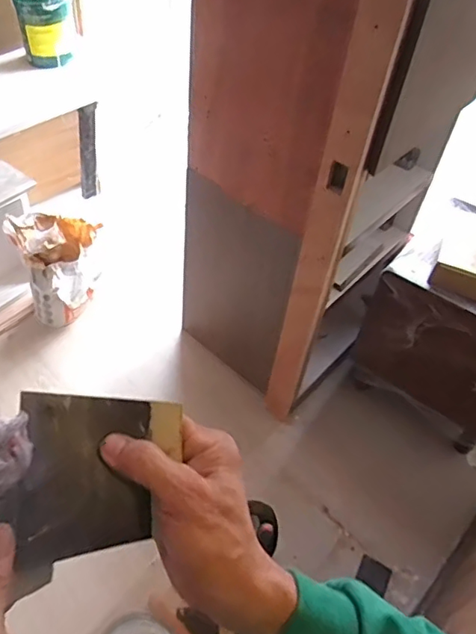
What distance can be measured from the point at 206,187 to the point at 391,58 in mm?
661

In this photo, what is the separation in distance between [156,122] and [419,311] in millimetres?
1276

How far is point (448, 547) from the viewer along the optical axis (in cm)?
165.5

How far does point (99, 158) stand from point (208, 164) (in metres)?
0.97

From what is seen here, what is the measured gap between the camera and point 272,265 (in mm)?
1507

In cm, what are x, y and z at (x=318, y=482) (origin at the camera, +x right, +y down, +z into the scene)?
(23.2, 48.1, 166.2)

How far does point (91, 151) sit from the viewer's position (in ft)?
5.75

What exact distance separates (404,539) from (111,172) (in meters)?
1.70

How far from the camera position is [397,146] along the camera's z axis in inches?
59.00

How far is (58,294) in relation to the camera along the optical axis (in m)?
1.80

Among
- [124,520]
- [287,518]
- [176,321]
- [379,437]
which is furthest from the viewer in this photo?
[176,321]

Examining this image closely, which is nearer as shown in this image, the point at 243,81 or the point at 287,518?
the point at 243,81

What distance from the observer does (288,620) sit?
0.33 meters

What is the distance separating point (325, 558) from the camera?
155.1cm

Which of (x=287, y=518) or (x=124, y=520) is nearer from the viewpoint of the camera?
(x=124, y=520)

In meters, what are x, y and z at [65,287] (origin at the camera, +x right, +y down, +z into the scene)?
(-0.595, -0.101, 1.794)

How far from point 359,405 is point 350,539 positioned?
0.40 metres

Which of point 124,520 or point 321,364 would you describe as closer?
point 124,520

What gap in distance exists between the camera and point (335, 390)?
1825 millimetres

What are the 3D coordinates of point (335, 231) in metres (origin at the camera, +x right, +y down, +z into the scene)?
(0.214, -0.192, 1.201)

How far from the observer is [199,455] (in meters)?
0.34

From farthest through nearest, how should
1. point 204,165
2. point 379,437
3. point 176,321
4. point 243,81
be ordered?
point 176,321, point 379,437, point 204,165, point 243,81

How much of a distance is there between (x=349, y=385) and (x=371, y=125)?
1053 millimetres
